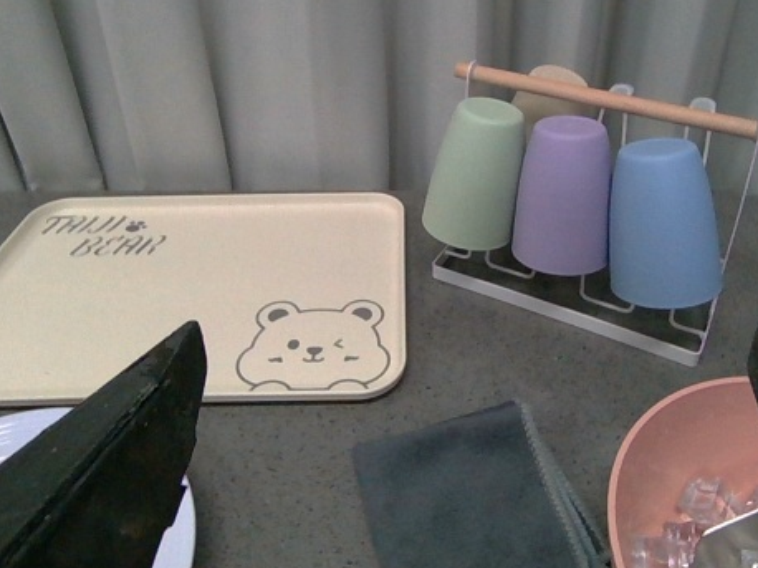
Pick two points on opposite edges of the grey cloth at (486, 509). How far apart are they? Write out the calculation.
True span ≈ 12.2 cm
Endpoints: (373, 542), (568, 486)
Span in the image = √((568 − 373)² + (542 − 486)²) = 203 px
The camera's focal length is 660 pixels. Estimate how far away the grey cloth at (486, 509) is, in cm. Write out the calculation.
Depth = focal length × true span / span in the image = 660 × 12.2 / 203 = 39.7 cm
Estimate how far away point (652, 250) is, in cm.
45.8
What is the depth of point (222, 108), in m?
0.695
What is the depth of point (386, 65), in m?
0.685
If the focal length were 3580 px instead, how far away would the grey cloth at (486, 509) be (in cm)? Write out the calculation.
Depth = focal length × true span / span in the image = 3580 × 12.2 / 203 = 215.2 cm
